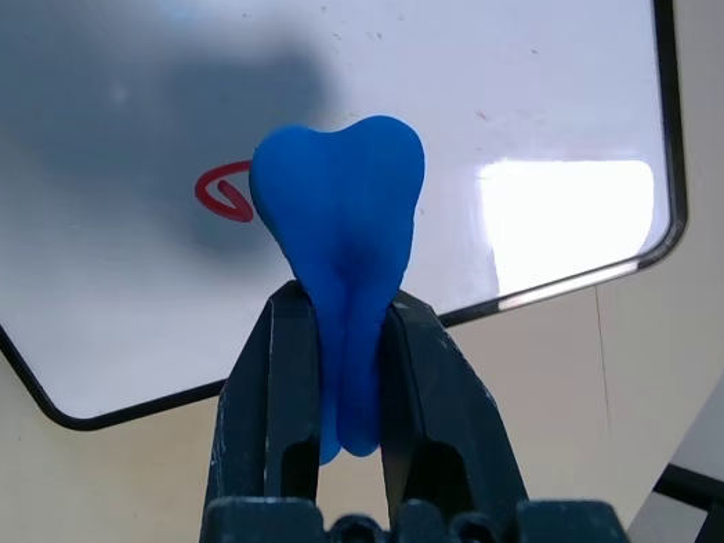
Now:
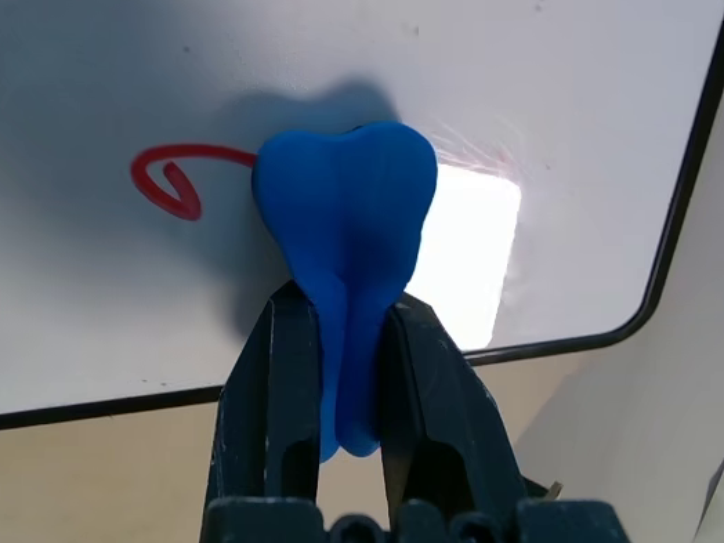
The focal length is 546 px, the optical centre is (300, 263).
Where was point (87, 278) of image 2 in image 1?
[181, 282]
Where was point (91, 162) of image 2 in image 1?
[167, 192]
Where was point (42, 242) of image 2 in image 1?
[144, 259]
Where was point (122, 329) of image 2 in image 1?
[214, 319]
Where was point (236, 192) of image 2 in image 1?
hidden
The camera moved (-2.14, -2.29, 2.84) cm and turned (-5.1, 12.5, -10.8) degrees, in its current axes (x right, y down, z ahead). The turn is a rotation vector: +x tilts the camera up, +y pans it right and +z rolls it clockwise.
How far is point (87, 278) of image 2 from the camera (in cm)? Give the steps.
Match in image 1: (181, 282)
Lens distortion: small
With the camera's turn undone = (181, 282) rotated by (5.1, -12.5, 10.8) degrees = (51, 197)
Disparity in y = 197 − 278 = -81 px
Pixels from centre = 197 − 263 = -66 px
Depth = (focal length × move down − pixels from centre × move ahead) / disparity = (546 × (-2.29) − (-66) × 2.84) / (-81) = (-1250.34 − (-187.44)) / (-81) = -1062.9 / (-81) = 13.1 cm
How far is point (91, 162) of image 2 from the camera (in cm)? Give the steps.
Match in image 1: (167, 192)
Lens distortion: small
With the camera's turn undone = (167, 192) rotated by (5.1, -12.5, 10.8) degrees = (51, 96)
Disparity in y = 96 − 162 = -66 px
Pixels from centre = 96 − 263 = -167 px
Depth = (focal length × move down − pixels from centre × move ahead) / disparity = (546 × (-2.29) − (-167) × 2.84) / (-66) = (-1250.34 − (-474.28)) / (-66) = -776.06 / (-66) = 11.8 cm
